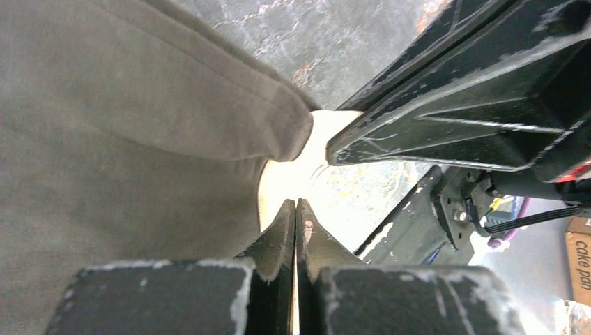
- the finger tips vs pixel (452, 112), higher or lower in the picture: lower
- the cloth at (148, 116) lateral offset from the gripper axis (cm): left: 6.6
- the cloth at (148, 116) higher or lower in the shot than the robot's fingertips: higher
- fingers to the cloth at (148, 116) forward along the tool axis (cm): 2.3
